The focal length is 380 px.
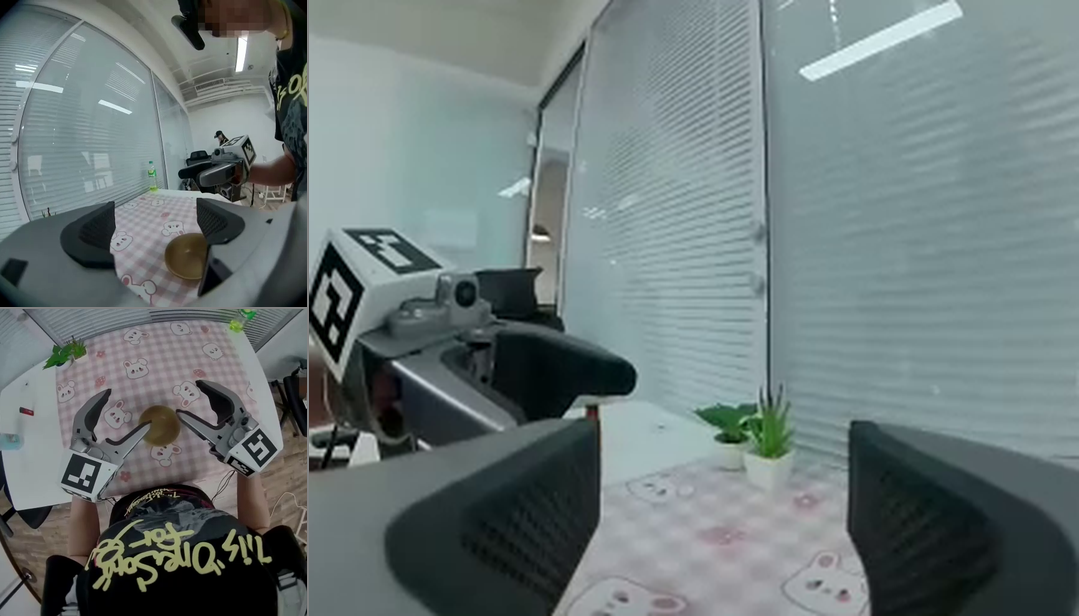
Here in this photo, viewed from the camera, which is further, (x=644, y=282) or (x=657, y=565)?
(x=644, y=282)

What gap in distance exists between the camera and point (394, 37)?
5.464ft

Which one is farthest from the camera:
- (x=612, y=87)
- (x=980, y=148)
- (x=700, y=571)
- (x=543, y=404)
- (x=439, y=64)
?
(x=439, y=64)

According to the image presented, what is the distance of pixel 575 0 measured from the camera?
1780 mm

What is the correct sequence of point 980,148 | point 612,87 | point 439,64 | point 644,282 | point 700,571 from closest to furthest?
point 700,571, point 980,148, point 644,282, point 612,87, point 439,64

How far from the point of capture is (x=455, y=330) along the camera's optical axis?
0.726 feet

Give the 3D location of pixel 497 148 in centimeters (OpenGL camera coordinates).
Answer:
(-125.7, 96.2, -213.9)

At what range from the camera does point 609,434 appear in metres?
0.71

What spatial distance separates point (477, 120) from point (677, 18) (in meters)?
1.74

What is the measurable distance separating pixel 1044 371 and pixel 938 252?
19.9cm

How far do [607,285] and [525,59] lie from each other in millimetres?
2049

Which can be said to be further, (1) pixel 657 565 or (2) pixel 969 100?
(2) pixel 969 100

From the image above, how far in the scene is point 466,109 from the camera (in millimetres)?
1994

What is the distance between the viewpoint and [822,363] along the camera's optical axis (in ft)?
1.95

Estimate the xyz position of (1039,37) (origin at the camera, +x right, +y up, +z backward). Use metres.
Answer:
(0.431, 0.320, -0.288)

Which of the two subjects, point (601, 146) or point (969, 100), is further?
point (601, 146)

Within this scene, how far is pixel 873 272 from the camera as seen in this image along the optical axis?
0.52 m

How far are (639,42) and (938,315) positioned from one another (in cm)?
126.7

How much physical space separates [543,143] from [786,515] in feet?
8.19

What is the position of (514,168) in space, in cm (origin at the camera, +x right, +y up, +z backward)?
(-115.5, 85.3, -222.0)

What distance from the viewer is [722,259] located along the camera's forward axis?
0.77 m

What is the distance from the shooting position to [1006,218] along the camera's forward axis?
0.37m

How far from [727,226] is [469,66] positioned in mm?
2355
